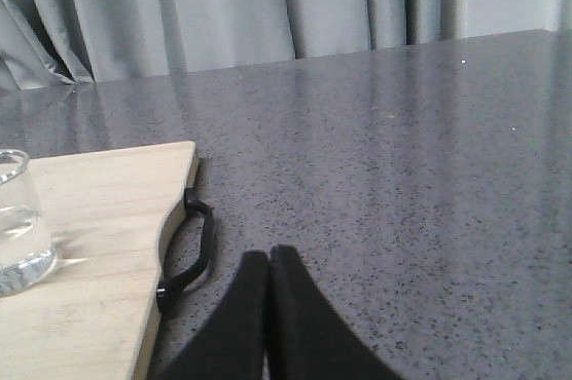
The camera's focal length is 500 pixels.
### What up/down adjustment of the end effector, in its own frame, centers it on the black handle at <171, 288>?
The gripper should go 8.0 centimetres down.

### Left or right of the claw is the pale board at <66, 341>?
I'd say left.

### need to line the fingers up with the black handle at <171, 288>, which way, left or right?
Left, judging by the image.

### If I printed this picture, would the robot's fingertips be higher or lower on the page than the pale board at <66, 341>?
In the picture, the robot's fingertips appear higher than the pale board at <66, 341>.

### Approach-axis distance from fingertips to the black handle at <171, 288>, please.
The black handle at <171, 288>: 11.0 centimetres.

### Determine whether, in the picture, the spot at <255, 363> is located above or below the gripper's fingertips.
In the picture, the spot at <255, 363> is below the gripper's fingertips.

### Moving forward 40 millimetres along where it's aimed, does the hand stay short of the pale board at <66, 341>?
Yes

